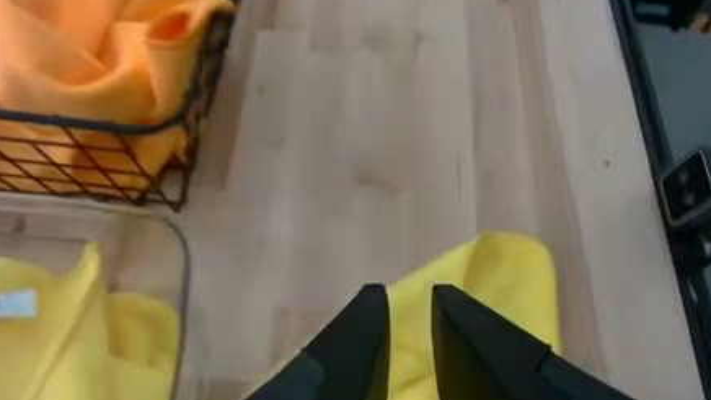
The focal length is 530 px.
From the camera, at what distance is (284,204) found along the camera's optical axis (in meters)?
0.365

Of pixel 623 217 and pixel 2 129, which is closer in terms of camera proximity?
pixel 2 129

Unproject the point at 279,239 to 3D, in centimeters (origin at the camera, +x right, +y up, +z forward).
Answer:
(-5.0, -2.6, 35.2)

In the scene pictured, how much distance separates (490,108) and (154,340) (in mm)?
296

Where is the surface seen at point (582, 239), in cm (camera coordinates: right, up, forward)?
(16.1, -2.8, 36.9)

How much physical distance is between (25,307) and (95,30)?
0.180 meters

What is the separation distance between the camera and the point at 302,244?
0.352m

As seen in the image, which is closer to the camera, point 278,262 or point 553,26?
point 278,262

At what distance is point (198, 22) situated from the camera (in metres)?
0.273

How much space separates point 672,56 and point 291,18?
60.99 inches

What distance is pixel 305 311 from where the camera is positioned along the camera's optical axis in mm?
330

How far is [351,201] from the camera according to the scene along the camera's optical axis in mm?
370

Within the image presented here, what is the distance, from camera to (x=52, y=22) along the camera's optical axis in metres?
0.312

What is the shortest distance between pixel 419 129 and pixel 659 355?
0.224m

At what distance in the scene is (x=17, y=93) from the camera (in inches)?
11.24

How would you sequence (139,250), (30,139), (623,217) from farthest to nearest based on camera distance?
(623,217) > (139,250) > (30,139)

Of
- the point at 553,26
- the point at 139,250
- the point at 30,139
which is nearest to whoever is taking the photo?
the point at 30,139

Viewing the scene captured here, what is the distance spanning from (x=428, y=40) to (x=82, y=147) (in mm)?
282

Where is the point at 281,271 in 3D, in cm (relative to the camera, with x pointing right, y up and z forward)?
(-4.8, -4.6, 34.1)

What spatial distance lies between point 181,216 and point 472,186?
0.204 meters

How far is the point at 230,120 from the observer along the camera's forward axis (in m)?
0.396

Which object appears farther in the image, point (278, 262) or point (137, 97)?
point (278, 262)

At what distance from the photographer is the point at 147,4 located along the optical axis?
14.55 inches
